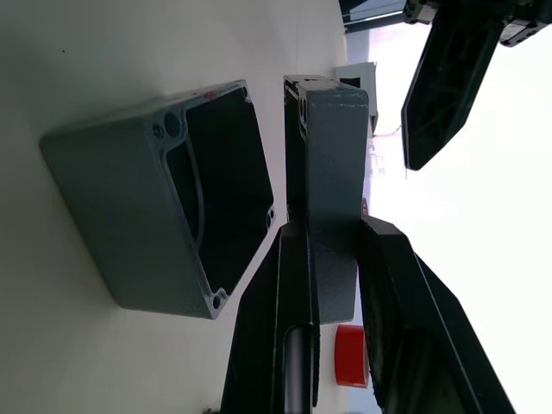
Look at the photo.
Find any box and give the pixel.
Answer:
156,208
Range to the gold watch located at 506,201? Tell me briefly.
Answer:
This photo doesn't show any gold watch.
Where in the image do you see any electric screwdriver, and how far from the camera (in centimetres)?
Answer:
I can't spot any electric screwdriver.
